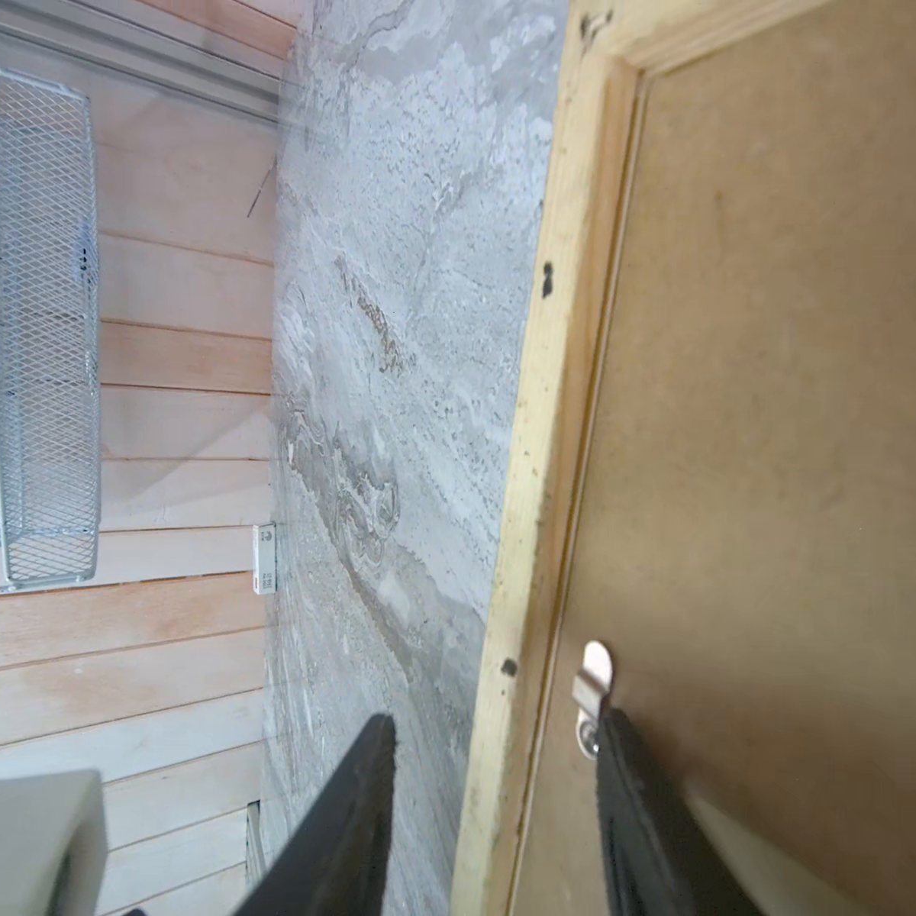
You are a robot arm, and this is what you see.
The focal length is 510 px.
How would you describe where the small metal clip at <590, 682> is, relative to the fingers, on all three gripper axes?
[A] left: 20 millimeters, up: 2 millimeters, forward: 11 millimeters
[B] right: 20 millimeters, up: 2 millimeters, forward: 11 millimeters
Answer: B
